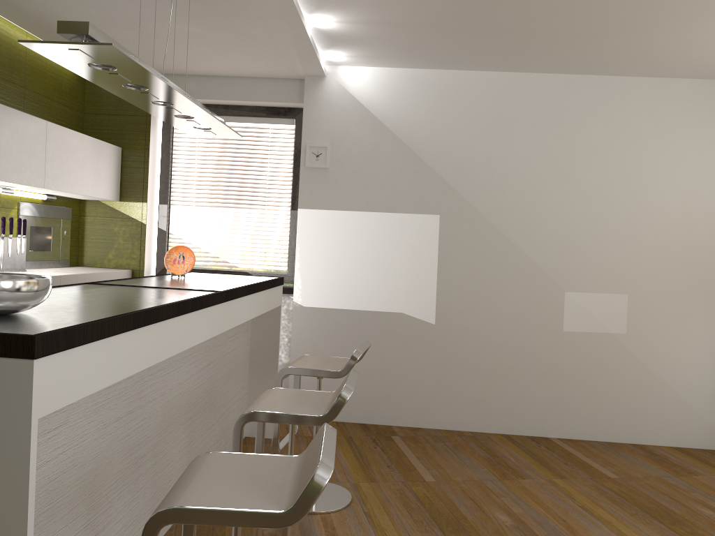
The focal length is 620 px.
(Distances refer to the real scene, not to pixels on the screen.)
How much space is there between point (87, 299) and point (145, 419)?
612mm

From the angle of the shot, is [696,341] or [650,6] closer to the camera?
[650,6]

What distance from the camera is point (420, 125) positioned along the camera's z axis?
15.5 ft

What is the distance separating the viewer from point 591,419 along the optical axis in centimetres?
470

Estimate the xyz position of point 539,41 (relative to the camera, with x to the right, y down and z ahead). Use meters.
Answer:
(1.17, -1.45, 3.97)

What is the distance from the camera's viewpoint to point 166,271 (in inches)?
204

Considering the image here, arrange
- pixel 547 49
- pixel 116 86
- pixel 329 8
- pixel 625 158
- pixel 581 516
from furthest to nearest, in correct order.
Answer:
pixel 625 158 > pixel 547 49 > pixel 329 8 > pixel 581 516 > pixel 116 86

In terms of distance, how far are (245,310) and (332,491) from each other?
112 centimetres

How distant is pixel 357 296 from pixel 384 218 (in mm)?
645

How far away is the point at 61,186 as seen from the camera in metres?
4.14

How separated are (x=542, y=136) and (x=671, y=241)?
123 centimetres

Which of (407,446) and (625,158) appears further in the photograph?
(625,158)

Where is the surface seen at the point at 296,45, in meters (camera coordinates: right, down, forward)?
(-0.40, -1.46, 4.04)

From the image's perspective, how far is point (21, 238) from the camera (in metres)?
4.04

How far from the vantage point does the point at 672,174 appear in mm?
4611

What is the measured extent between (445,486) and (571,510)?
0.70 m

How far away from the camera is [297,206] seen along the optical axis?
508 cm

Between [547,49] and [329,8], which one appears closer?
[329,8]

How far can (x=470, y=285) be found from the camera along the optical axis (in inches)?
186

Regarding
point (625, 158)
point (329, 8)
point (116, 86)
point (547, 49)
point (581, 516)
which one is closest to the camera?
point (116, 86)

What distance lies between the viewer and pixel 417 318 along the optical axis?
15.7 ft

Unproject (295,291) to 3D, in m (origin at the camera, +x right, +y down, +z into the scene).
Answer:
(-0.49, 0.18, 4.83)

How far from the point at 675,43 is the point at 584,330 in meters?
2.07
